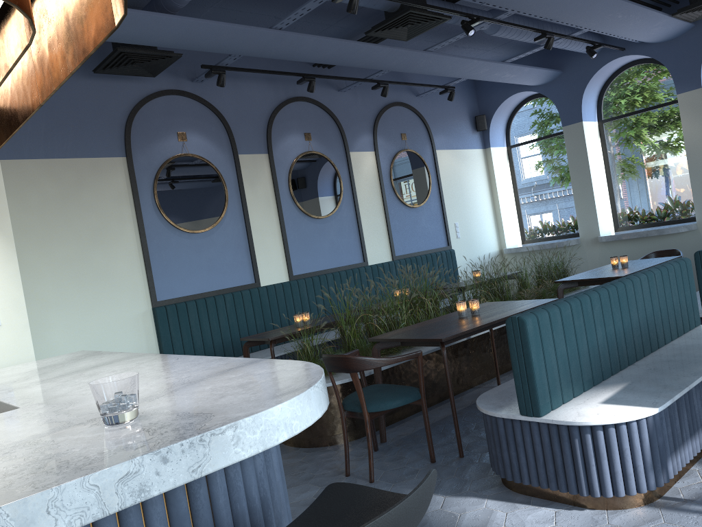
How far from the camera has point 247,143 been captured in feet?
23.1

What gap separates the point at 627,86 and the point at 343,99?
13.7 ft

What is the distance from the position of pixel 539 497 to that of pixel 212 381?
210 centimetres

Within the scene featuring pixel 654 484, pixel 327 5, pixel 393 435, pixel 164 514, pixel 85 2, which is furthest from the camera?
pixel 327 5

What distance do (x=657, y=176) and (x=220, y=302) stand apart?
20.9 feet

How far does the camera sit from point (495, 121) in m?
10.0

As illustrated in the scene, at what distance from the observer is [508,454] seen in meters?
3.16

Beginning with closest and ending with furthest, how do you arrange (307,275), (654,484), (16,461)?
1. (16,461)
2. (654,484)
3. (307,275)

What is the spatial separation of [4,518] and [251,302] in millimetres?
5860

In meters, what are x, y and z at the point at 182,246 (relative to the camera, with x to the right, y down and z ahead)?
(-1.77, -0.18, 6.38)

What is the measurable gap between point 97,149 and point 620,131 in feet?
23.5

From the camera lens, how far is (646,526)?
2658mm

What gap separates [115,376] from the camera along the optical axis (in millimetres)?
1458

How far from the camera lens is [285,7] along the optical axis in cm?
611

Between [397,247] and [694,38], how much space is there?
4564mm

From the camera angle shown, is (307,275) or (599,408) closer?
(599,408)

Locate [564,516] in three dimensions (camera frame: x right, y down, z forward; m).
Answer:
(1.01, 1.19, 2.87)

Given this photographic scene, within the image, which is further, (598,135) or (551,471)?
(598,135)

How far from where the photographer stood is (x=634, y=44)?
8165mm

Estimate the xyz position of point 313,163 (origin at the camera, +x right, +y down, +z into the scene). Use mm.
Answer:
(-470, -1254, 7646)

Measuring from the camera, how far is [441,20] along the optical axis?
5.89 meters

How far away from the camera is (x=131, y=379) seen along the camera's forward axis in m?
1.38

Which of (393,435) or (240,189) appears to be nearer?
(393,435)
